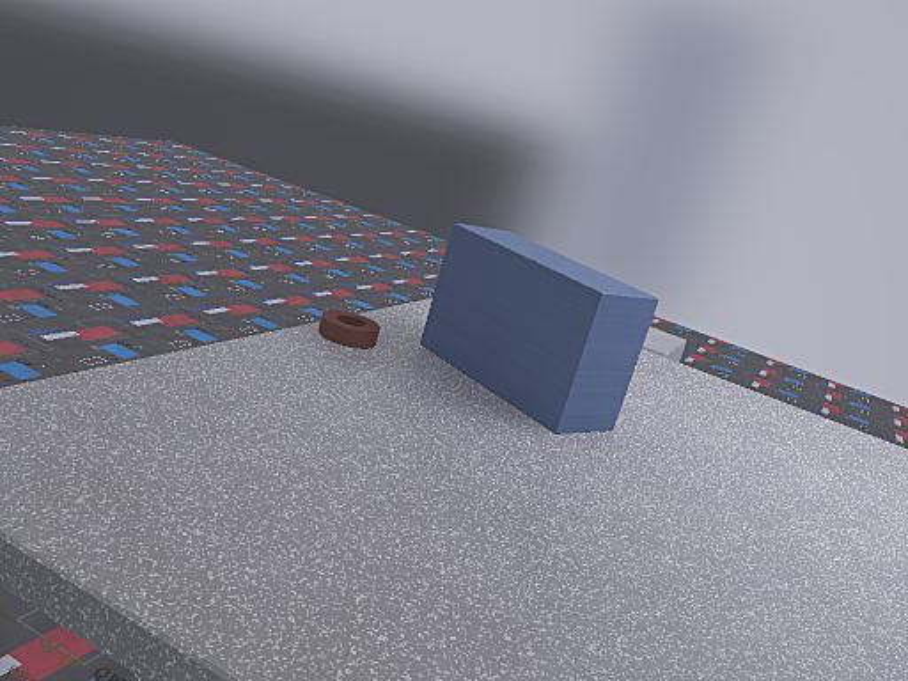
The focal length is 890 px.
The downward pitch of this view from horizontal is 15 deg.
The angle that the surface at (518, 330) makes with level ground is 90 deg.
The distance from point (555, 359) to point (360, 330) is 8.1 in.
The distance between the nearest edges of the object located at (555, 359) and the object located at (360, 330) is 2.3 in.
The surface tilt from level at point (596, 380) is 90 deg.
